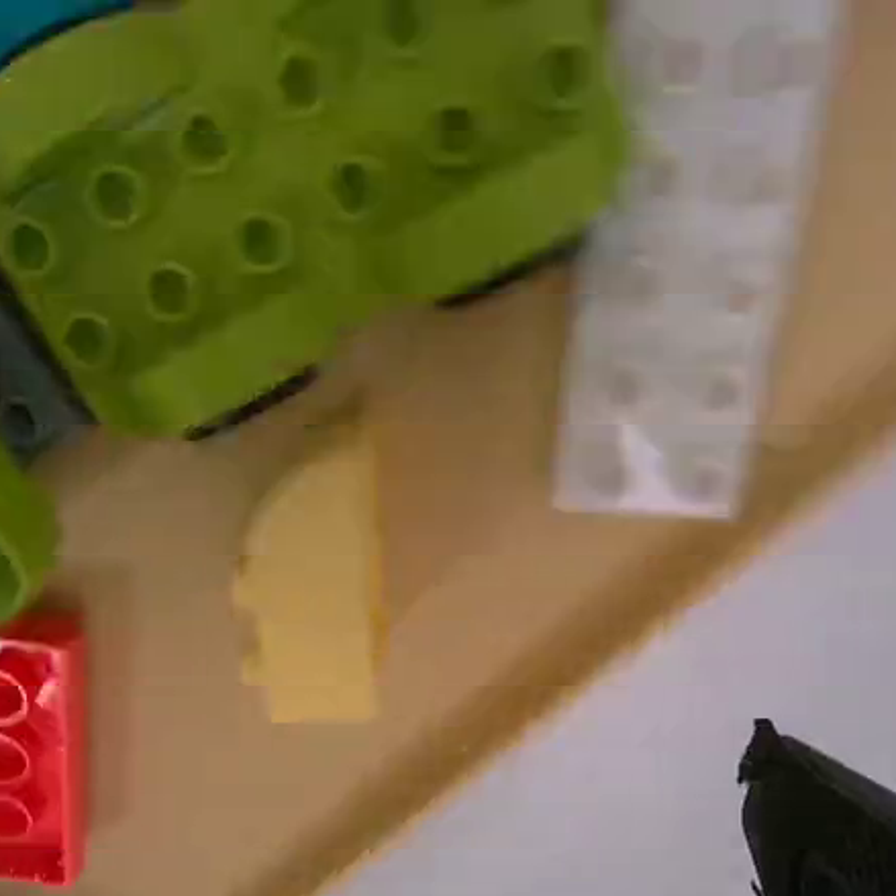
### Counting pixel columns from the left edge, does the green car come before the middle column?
Yes

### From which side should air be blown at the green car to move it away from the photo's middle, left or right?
Right

